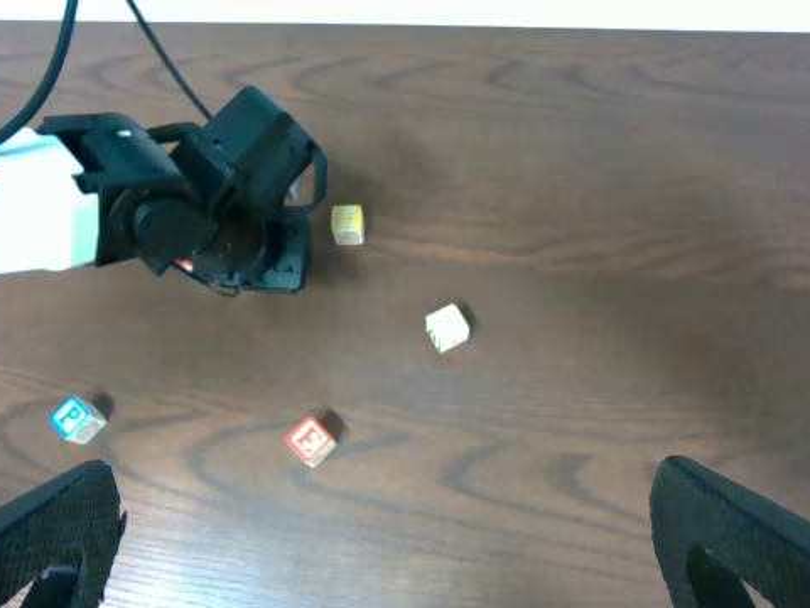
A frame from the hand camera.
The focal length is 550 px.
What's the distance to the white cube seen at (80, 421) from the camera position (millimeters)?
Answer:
499 mm
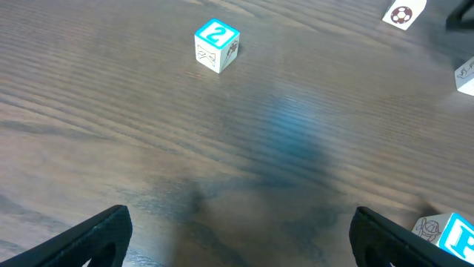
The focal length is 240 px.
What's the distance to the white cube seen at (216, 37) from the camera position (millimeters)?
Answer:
206 mm
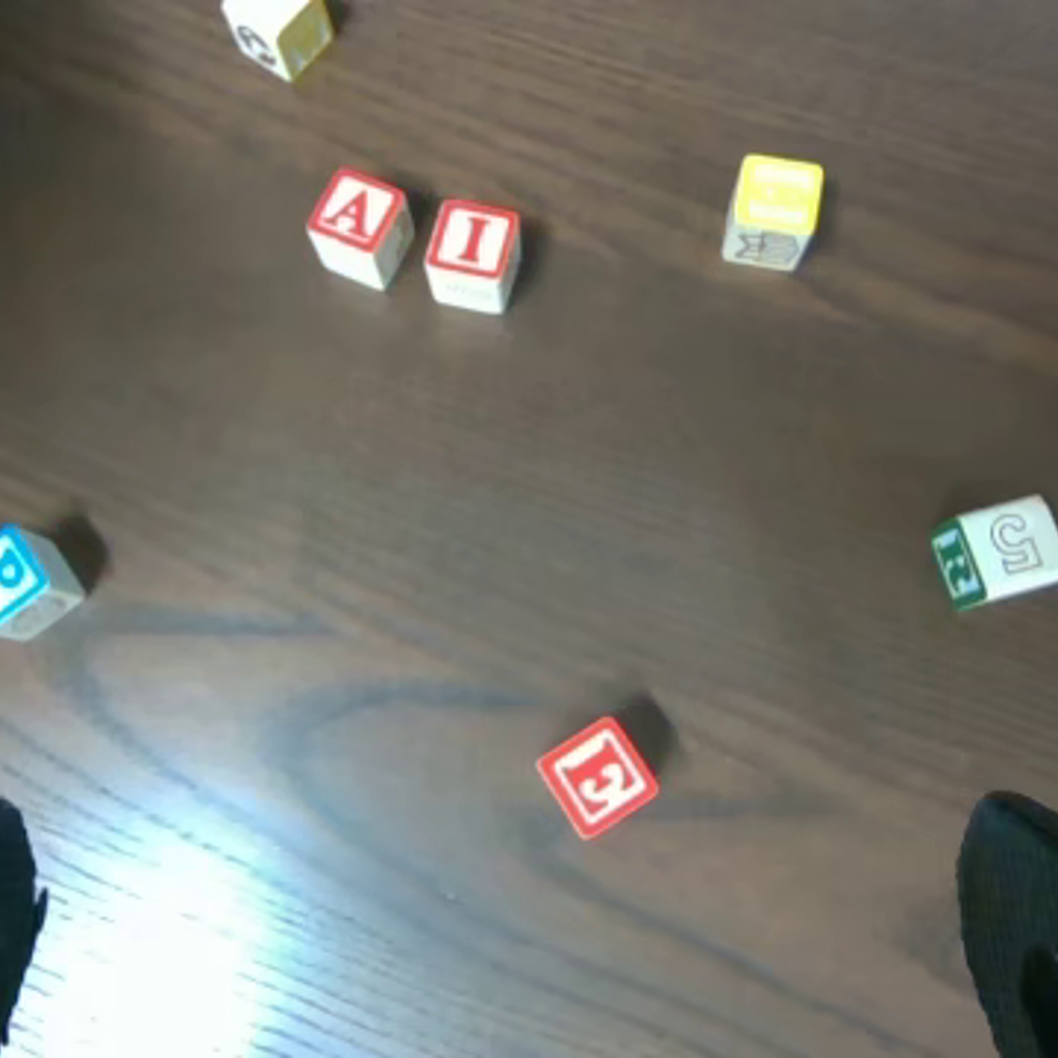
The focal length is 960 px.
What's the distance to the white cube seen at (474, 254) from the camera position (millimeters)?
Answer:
361 mm
